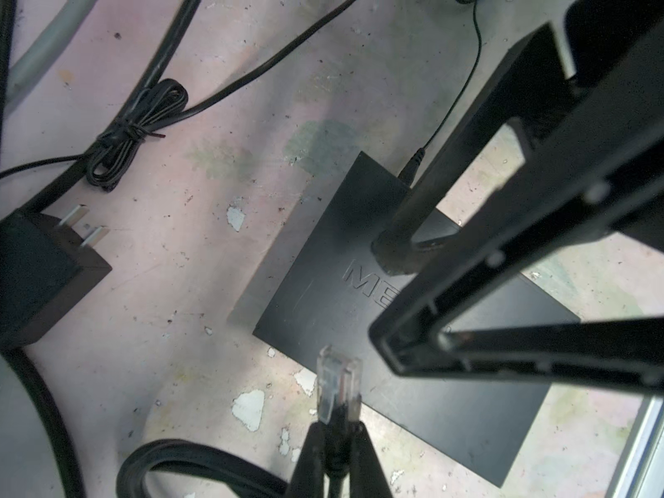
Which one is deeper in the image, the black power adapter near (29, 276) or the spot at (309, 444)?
Probably the black power adapter near (29, 276).
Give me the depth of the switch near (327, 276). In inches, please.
It's roughly 5.6 inches from the lens.
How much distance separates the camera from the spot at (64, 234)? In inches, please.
About 5.4 inches.
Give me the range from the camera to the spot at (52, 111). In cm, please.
That's 15.1 centimeters.
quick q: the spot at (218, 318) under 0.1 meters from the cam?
No.
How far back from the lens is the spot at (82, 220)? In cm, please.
Approximately 14.9 centimeters.
